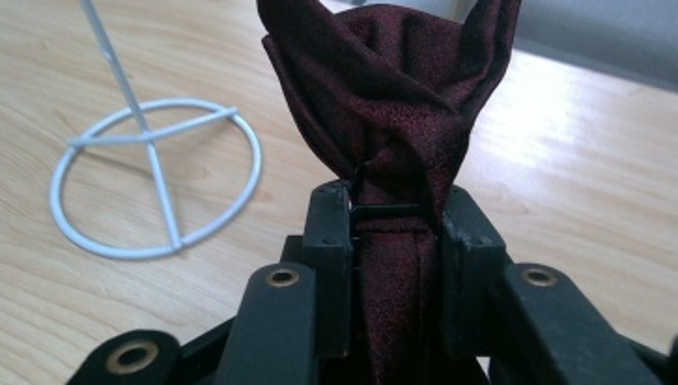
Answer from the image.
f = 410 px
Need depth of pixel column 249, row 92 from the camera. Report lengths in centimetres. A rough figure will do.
33 cm

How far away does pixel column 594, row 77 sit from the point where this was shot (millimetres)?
347 mm

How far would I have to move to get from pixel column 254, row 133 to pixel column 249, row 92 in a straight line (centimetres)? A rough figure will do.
5 cm

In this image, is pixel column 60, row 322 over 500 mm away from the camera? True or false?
false

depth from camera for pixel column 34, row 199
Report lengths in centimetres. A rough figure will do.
27 cm

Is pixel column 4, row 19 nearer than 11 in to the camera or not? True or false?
false

